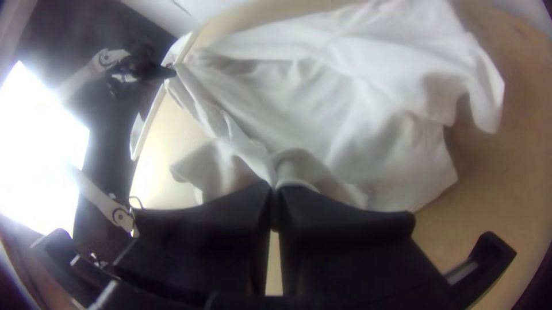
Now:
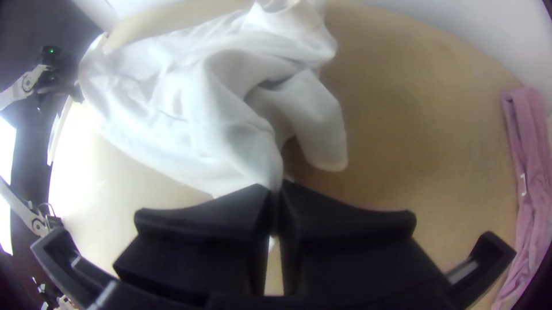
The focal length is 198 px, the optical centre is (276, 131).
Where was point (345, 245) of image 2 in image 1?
on the gripper
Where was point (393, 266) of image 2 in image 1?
on the gripper
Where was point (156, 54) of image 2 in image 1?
[301, 33]
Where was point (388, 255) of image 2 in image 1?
on the gripper
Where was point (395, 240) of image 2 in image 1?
on the gripper
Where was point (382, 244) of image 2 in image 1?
on the gripper
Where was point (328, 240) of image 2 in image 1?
on the gripper
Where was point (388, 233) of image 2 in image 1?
on the gripper
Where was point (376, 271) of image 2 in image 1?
on the gripper
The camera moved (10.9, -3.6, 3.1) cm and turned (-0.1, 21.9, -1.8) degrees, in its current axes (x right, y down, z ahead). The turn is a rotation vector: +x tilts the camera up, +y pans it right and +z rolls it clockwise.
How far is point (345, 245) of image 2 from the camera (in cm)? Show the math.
Match in image 1: it moves with the camera, so can't triangulate
Estimated depth ≈ 3.8 cm
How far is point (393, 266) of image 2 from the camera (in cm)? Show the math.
Match in image 1: it moves with the camera, so can't triangulate
Estimated depth ≈ 3.1 cm
